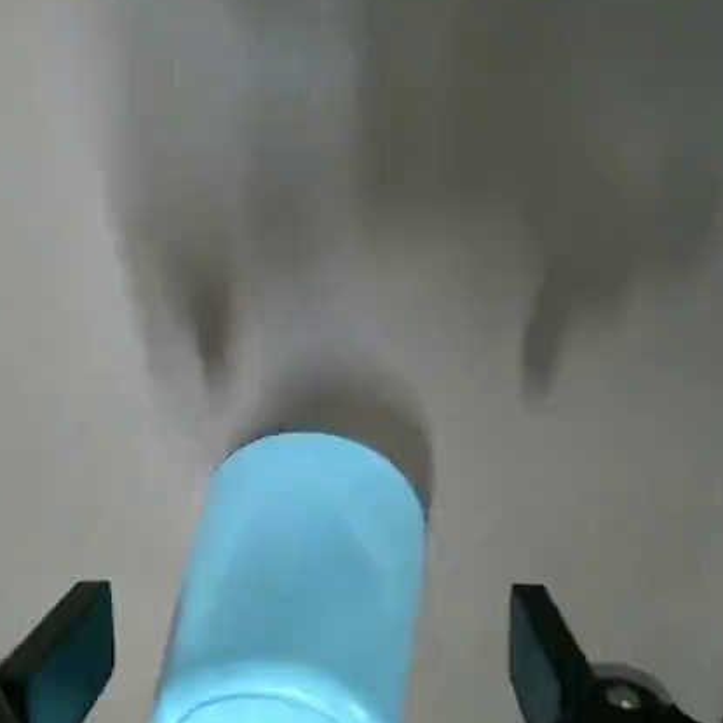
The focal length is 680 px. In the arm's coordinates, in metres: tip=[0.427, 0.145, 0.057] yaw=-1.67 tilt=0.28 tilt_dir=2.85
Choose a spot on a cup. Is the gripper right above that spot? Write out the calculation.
Cup: at (297, 593)
Going straight down, the gripper lands at: (315, 594)
Error right in the image ≈ -0.004 m
Error up in the image ≈ 0.003 m
Image right, in the arm's axes = (cos(yaw), sin(yaw)) = (cos(-1.67), sin(-1.67)) = (-0.099, -0.995)
Image up, in the arm's axes = (-sin(yaw), cos(yaw)) = (0.995, -0.099)
Move = error right × image right + error up × image up = -0.004 × (-0.099, -0.995) + 0.003 × (0.995, -0.099) = (0.003, 0.004) m
New position = tip + move = (0.427, 0.145) + (0.003, 0.004) = (0.430, 0.149) m
Distance to move = √(0.003² + 0.004²) = 0.005 m
Lined up (within 0.02 m)? 0.005 < 0.02, so yes
